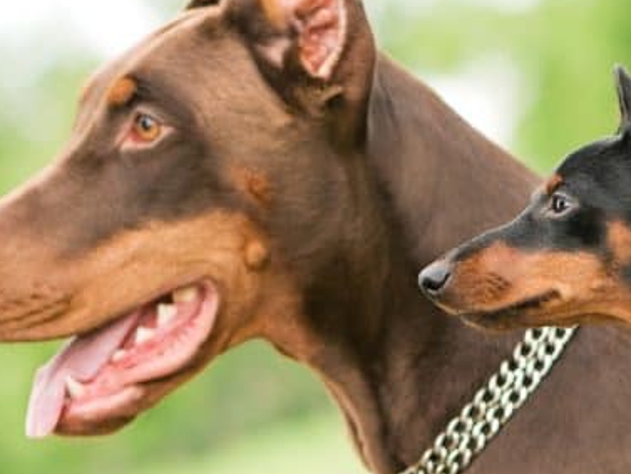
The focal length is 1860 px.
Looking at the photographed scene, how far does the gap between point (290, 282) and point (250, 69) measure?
44cm

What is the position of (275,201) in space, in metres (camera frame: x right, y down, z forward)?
(-0.08, -0.07, 3.72)

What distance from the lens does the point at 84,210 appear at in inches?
147

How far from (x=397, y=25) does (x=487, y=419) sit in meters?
40.4

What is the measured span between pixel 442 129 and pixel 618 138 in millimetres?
556

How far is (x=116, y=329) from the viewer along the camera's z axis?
381 cm

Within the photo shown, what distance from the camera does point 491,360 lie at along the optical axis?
3.73 metres

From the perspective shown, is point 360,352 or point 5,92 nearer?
point 360,352

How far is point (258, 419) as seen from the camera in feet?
152

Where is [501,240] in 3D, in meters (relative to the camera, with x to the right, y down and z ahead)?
(0.33, 0.01, 3.28)

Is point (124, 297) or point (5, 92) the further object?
point (5, 92)

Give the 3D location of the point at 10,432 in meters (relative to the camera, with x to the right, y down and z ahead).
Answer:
(-5.25, 3.37, 32.03)

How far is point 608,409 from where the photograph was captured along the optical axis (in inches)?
144

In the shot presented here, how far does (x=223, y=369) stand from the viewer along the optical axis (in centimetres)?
4603

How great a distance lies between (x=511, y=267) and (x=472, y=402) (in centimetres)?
55

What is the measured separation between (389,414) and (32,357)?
3029 cm

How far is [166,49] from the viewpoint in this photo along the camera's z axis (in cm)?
382

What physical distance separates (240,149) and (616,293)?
33.6 inches

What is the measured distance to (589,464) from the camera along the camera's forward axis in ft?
11.8

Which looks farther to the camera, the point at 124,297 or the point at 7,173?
the point at 7,173

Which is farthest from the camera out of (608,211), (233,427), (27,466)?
(233,427)

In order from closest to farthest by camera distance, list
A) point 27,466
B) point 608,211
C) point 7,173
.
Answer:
1. point 608,211
2. point 7,173
3. point 27,466

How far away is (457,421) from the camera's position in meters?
3.70
